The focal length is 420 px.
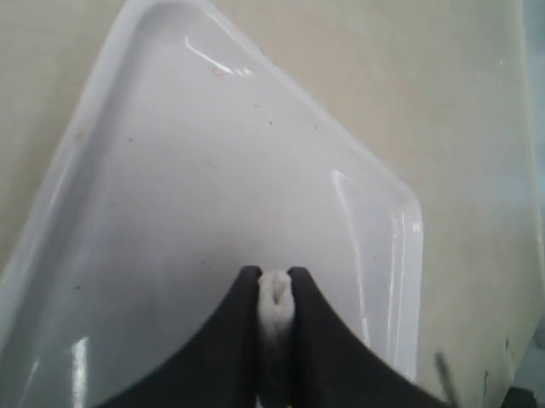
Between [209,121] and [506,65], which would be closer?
[209,121]

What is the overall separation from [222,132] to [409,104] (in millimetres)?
218

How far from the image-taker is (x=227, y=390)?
0.205 ft

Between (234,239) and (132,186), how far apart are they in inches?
1.98

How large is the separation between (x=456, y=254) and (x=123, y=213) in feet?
1.143

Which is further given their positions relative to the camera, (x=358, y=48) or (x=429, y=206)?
(x=429, y=206)

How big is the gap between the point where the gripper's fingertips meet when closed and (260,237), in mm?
66

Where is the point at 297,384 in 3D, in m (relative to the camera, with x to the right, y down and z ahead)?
(0.006, 0.045, 0.096)

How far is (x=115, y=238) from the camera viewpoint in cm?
13.3

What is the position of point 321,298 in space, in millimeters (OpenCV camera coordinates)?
(12, 26, 97)

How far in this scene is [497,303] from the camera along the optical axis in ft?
1.629

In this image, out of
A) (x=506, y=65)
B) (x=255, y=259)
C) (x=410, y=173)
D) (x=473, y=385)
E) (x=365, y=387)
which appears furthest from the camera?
(x=506, y=65)

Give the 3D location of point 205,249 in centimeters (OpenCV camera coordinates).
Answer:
(-2.5, 2.5, 16.0)

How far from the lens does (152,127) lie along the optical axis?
0.481 feet

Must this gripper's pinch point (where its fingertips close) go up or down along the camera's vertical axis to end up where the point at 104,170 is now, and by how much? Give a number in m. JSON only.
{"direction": "up", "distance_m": 0.036}

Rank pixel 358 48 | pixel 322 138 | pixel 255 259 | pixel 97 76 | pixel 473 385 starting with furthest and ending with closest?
1. pixel 473 385
2. pixel 358 48
3. pixel 322 138
4. pixel 255 259
5. pixel 97 76

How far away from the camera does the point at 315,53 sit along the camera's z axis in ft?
0.784

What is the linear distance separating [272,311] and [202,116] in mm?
95

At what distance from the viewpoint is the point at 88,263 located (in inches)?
4.96

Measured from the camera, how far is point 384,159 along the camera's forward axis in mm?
298

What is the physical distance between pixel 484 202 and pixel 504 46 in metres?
0.306

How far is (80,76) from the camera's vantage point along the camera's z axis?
12.9cm

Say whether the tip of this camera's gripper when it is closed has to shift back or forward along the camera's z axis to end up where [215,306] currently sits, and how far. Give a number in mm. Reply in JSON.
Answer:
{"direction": "forward", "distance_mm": 41}

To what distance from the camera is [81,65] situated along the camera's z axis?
13.0 centimetres

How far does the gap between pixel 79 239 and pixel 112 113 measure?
4.1 cm

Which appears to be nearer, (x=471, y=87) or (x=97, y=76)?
(x=97, y=76)

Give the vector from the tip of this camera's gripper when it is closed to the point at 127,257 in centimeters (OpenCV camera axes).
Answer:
(-4.8, -0.9, 1.6)
